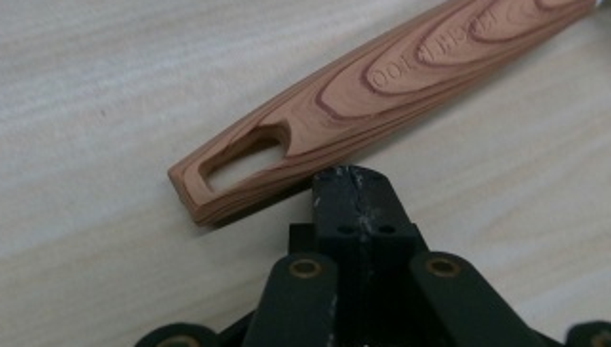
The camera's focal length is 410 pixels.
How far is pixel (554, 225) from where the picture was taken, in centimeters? 15.2
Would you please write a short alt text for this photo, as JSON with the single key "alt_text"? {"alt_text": "Black gripper next to a brown wood-grain handle on a pale surface"}
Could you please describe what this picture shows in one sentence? A black robotic gripper with its jaws closed is beside a brown wood-grain handle with a slot near its end, lying on a pale wood-grain surface.
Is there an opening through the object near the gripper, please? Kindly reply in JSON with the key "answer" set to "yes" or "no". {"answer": "yes"}
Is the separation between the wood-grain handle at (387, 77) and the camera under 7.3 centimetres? no
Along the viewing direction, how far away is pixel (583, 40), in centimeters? 15.8
